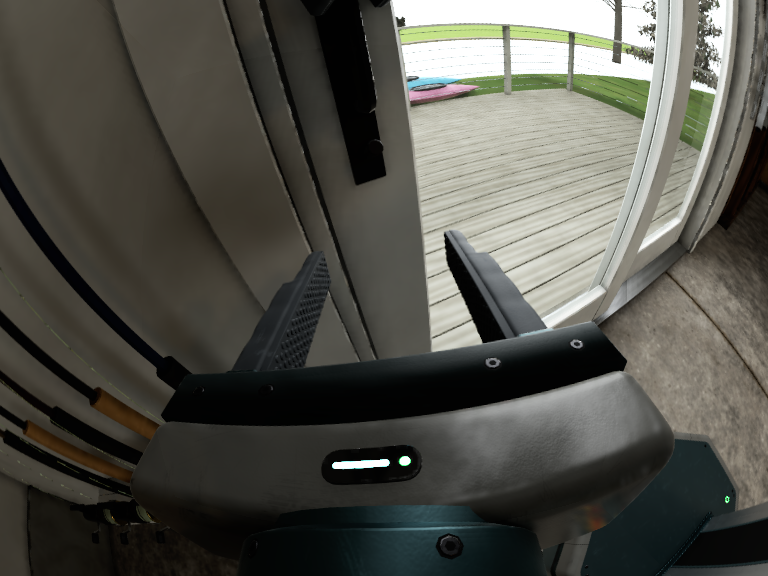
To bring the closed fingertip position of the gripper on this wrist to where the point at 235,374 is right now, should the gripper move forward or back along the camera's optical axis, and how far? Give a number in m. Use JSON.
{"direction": "back", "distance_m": 0.125}

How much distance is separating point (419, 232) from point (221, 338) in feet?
0.939

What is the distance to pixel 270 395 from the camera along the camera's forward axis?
7.3 centimetres

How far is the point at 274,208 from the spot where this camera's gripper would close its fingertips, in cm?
11.6

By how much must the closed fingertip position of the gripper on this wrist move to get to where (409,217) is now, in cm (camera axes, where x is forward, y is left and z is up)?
(16.1, -3.0, 6.5)

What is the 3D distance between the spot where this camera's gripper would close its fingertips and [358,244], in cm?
16.6

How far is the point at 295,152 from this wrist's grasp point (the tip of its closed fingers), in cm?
12.8

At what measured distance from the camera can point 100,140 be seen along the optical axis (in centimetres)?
15.5

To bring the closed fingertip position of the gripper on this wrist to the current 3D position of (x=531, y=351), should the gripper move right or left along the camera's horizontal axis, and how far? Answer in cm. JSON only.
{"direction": "right", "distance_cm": 3.6}

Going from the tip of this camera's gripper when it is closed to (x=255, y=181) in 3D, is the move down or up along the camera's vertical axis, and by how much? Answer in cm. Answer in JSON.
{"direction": "up", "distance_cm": 6.6}

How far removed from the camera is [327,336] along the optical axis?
0.391 m

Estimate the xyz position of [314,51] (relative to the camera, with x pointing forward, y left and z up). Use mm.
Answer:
(206, 59, 202)

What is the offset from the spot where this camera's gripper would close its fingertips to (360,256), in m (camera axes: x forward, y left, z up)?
(0.174, 0.030, 0.018)

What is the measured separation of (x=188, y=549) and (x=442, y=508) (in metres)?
1.273

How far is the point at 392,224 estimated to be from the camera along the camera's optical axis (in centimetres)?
36.6

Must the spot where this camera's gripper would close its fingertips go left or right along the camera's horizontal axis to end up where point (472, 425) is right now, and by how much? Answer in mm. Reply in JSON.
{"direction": "right", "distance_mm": 16}

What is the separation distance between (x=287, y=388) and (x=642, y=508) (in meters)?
0.837

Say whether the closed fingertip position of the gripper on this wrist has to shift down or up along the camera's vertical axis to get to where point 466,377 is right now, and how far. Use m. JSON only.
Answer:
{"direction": "down", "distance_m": 0.042}

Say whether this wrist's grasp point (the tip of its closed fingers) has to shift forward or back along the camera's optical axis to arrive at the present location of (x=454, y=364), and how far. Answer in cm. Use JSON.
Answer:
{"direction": "back", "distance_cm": 13.4}

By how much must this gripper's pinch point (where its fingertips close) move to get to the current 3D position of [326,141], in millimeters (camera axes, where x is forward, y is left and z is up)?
(62, 56, 119)
